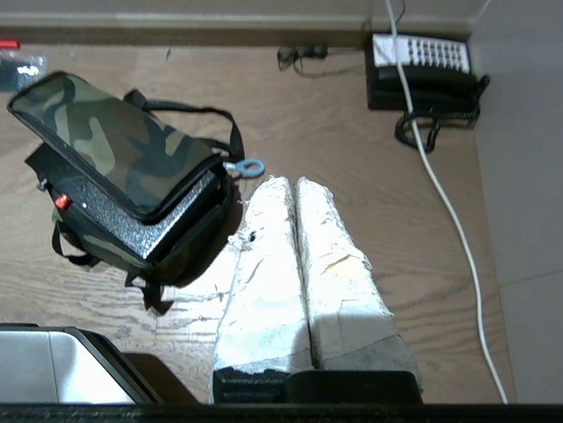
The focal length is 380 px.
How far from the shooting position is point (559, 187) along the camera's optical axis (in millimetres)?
557

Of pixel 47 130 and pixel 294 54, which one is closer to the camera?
pixel 47 130

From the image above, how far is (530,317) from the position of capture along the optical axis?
61.6 centimetres

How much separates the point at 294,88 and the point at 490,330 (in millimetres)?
599

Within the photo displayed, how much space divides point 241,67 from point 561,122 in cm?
58.8

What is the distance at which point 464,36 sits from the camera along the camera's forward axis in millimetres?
821

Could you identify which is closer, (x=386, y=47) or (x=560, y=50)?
(x=560, y=50)

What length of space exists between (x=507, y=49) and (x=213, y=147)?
1.842 ft

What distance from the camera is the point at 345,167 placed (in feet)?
2.516

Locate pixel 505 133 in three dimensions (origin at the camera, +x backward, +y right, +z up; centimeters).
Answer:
(-68.9, 39.6, 13.8)

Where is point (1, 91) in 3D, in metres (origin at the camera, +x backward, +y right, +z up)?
(-0.782, -0.611, 0.262)

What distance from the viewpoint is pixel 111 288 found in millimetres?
665

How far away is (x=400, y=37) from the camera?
2.635ft

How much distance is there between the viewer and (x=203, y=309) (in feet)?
2.174

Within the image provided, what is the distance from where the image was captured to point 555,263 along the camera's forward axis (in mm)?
563

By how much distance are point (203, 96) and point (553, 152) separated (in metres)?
0.632

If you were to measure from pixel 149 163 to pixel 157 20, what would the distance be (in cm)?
40.3

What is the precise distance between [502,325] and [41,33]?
110.2 centimetres

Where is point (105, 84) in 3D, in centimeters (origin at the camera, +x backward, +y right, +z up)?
(-80.2, -38.6, 27.7)

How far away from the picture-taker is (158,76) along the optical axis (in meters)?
0.813
